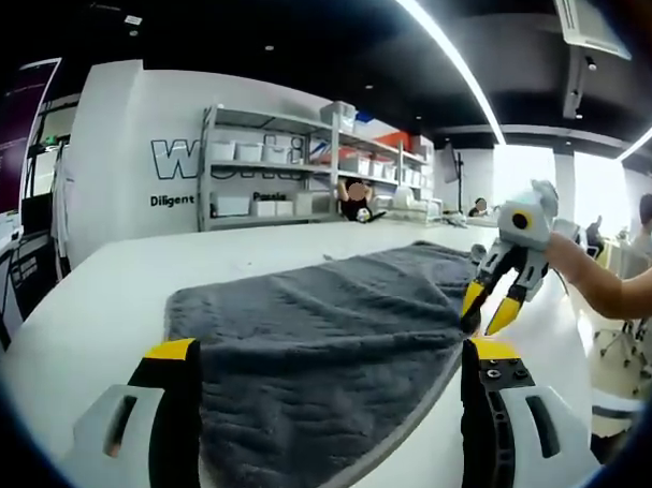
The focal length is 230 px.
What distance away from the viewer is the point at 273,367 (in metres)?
0.160

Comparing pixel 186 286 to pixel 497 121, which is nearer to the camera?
pixel 186 286

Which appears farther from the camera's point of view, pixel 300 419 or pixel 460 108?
pixel 460 108

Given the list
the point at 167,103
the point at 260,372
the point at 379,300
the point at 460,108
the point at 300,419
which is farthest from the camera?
the point at 460,108

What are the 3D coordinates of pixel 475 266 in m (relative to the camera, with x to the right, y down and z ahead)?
(0.350, 0.053, 0.451)

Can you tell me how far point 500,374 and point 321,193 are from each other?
10.021 feet

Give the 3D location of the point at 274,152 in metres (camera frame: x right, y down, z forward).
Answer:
(-0.583, -1.026, 2.380)

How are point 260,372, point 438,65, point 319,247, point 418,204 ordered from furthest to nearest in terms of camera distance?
point 438,65 > point 418,204 > point 319,247 > point 260,372

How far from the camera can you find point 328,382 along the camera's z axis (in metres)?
0.151

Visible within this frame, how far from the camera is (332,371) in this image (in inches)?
6.43

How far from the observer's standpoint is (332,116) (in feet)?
9.104

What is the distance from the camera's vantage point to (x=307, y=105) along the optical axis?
3.012 metres

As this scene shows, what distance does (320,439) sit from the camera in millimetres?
98

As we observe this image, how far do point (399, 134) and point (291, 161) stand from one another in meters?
3.080

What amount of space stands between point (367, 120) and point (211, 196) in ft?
10.830

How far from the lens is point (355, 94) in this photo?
10.455ft

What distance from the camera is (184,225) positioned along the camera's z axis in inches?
86.97

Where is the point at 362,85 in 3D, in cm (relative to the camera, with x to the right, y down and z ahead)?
(55.7, -246.9, 288.3)

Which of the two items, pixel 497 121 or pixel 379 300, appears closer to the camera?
pixel 379 300

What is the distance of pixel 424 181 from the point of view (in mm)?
4549

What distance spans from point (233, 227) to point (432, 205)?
2119mm

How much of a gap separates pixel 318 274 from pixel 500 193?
620.4 cm

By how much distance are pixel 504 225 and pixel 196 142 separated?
9.201ft
